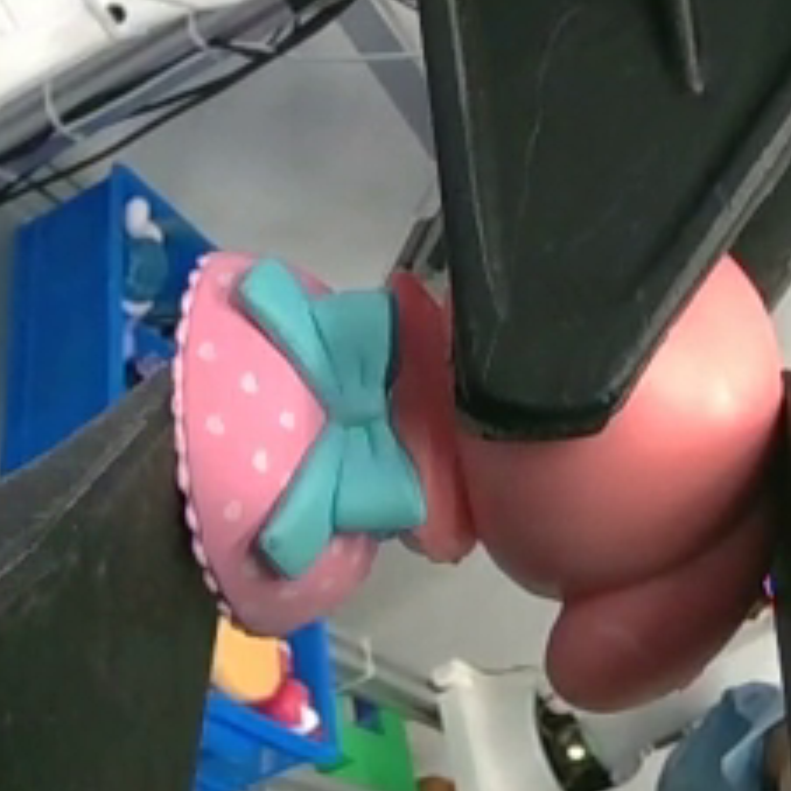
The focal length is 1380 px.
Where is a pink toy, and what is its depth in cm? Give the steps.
Location: (323, 446)
Endpoints: (182, 478), (756, 486)
Span in the image = √((756 - 182)² + (486 - 478)²) = 574 px
True span ≈ 5.2 cm
Distance = focal length · true span / span in the image = 1380 · 5.2 / 574 = 12.5 cm
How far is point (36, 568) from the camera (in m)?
0.088
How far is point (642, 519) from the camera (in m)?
0.123
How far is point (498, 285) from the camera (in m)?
0.120
